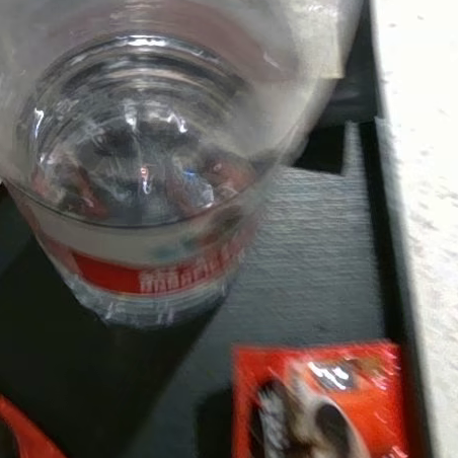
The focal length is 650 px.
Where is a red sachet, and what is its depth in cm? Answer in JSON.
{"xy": [320, 441], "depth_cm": 20.1}
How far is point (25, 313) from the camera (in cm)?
21.9
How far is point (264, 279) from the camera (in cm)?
22.3
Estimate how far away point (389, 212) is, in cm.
23.1
